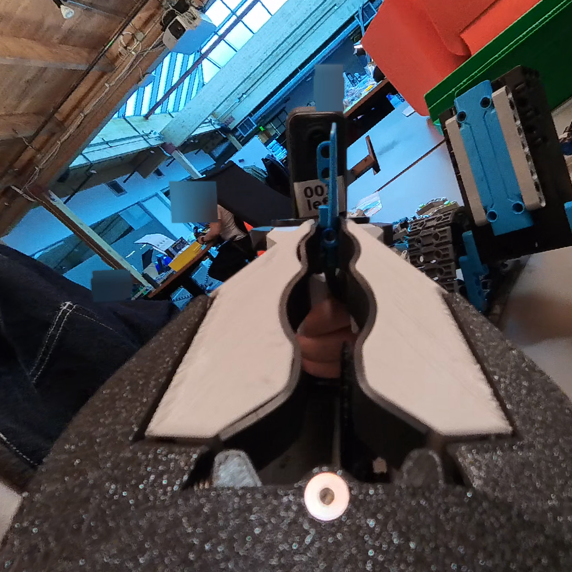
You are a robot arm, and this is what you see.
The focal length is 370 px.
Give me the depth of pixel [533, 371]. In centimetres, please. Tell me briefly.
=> About 7.0 cm from the camera.
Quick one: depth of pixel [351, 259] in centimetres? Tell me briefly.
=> Looks like 11.2 cm.
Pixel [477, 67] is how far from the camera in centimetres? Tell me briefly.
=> Somewhere near 58.6 cm.
